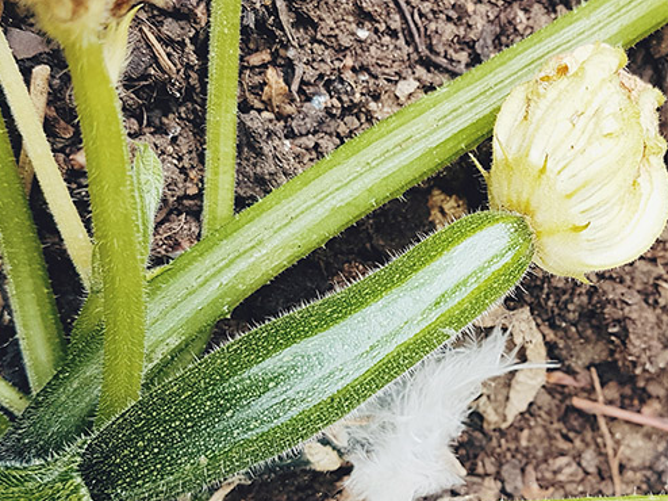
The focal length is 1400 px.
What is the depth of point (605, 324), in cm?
40.1
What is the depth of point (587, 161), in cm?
31.5
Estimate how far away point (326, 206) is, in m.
0.331
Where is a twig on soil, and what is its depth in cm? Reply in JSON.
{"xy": [664, 421], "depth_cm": 40.8}
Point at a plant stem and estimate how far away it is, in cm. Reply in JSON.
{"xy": [4, 197], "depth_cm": 32.6}
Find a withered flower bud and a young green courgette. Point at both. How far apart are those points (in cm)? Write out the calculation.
Withered flower bud: pixel (583, 163), depth ≈ 31.5 cm
Young green courgette: pixel (303, 367), depth ≈ 30.2 cm
Difference across the image ≈ 7.6 cm
Depth difference = 31.5 − 30.2 = 1.3 cm
Distance = √(difference across the image² + depth difference²) = √(7.6² + 1.3²) = 7.7 cm
